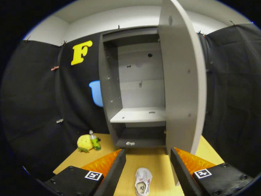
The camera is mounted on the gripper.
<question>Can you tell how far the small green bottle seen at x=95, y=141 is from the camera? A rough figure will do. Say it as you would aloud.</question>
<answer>six hundred ninety-four millimetres</answer>
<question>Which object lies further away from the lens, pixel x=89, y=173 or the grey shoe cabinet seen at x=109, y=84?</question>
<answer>the grey shoe cabinet seen at x=109, y=84</answer>
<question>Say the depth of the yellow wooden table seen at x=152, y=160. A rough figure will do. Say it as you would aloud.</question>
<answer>five hundred thirty-one millimetres</answer>
